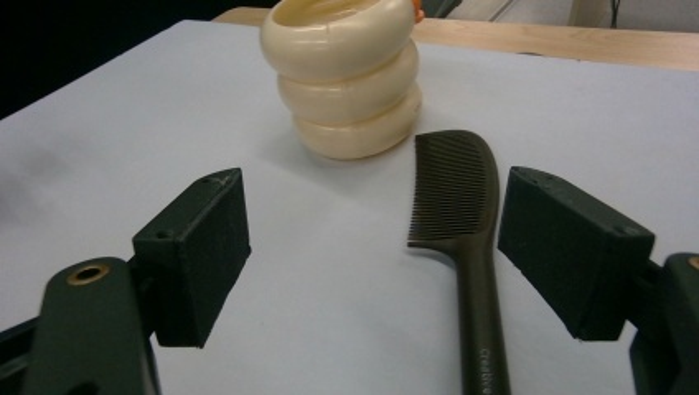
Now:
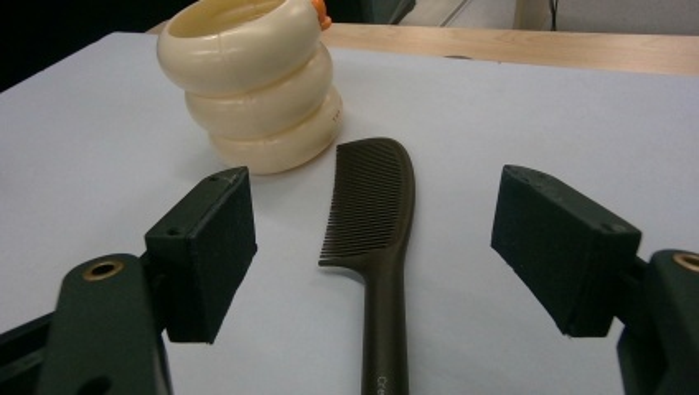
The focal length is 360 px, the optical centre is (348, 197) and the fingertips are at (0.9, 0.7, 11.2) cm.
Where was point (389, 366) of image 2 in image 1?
[489, 340]
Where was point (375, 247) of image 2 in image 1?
[463, 233]
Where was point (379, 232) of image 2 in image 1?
[467, 219]
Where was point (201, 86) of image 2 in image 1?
[304, 72]
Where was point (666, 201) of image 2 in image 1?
out of view
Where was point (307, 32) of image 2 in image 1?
[402, 25]
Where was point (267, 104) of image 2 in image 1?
[361, 92]
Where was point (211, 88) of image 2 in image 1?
[312, 75]
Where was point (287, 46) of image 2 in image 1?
[385, 39]
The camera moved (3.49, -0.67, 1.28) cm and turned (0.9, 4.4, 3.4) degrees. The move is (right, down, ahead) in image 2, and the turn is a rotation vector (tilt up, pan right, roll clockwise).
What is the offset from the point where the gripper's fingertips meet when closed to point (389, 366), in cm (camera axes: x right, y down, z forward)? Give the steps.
In image 1: (489, 340)
Lens distortion: small
With the camera's turn undone = (489, 340) rotated by (-0.9, -4.4, -3.4) degrees = (467, 335)
Shift in x = 467 - 389 = 78 px
Pixels from centre = 467 - 348 = 119 px
Depth = (focal length * move right - pixels from centre * move ahead) / shift = (360 * 3.49 - 119 * 1.28) / 78 = (1256.4 - 152.32) / 78 = 1104.08 / 78 = 14.2 cm
Right of the camera = (x - centre x) * depth / focal length = (389 - 348) * 14.2 / 360 = 1.6 cm
Down from the camera = (y - centre y) * depth / focal length = (366 - 197) * 14.2 / 360 = 6.7 cm
From the fingertips = (right, down, depth) - fingertips = (1.6, 6.7, 14.2) - (0.9, 0.7, 11.2) = (0.7, 6.0, 3.0) cm
Between the fingers? no
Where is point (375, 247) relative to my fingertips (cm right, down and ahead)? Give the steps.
In image 1: (463, 233)
Lens distortion: small
With the camera's turn undone = (463, 233) rotated by (-0.9, -4.4, -3.4) degrees = (435, 232)
Shift in x = 435 - 375 = 60 px
Pixels from centre = 435 - 348 = 87 px
Depth = (focal length * move right - pixels from centre * move ahead) / shift = (360 * 3.49 - 87 * 1.28) / 60 = (1256.4 - 111.36) / 60 = 1145.04 / 60 = 19.1 cm
Right of the camera = (x - centre x) * depth / focal length = (375 - 348) * 19.1 / 360 = 1.4 cm
Down from the camera = (y - centre y) * depth / focal length = (247 - 197) * 19.1 / 360 = 2.7 cm
From the fingertips = (right, down, depth) - fingertips = (1.4, 2.7, 19.1) - (0.9, 0.7, 11.2) = (0.5, 2.0, 7.9) cm
Between the fingers? no
